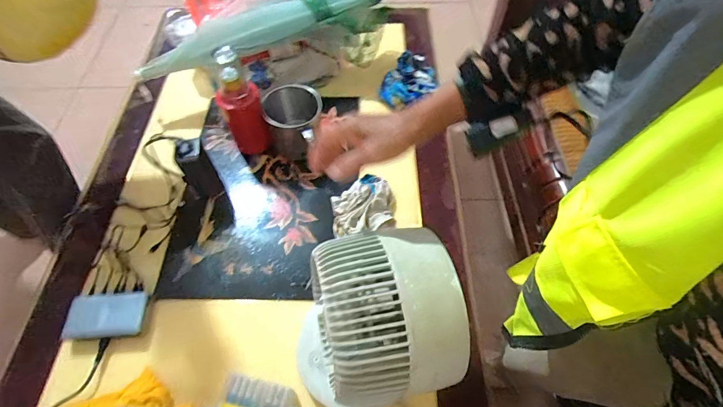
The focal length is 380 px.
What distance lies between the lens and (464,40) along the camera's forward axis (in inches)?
79.36

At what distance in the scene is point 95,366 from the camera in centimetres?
63.2

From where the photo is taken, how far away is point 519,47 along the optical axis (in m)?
0.361

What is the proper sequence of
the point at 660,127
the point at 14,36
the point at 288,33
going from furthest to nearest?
1. the point at 288,33
2. the point at 14,36
3. the point at 660,127

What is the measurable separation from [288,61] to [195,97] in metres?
0.278

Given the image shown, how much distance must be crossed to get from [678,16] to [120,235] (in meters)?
0.820

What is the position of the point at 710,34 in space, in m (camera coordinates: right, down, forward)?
(0.163, -0.079, 0.177)

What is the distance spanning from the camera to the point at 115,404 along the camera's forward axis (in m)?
0.599

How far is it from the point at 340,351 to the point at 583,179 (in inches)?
12.21

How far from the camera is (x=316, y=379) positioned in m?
0.564

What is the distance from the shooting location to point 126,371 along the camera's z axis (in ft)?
2.083

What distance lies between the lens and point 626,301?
26.5 centimetres

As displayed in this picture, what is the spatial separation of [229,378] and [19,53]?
608mm

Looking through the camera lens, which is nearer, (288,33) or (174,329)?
(174,329)

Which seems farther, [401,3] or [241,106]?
[401,3]

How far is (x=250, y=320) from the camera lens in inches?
26.63

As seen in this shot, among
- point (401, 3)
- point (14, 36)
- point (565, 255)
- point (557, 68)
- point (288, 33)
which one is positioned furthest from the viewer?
point (401, 3)

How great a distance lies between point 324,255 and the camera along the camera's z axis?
0.472 meters

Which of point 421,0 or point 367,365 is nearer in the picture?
point 367,365

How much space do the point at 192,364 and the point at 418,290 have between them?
447mm

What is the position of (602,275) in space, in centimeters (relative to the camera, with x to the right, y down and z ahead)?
(17.4, 5.2, 27.2)

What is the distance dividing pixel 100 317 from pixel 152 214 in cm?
20.5

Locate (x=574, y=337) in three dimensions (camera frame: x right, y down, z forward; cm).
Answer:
(20.1, 12.7, 35.8)
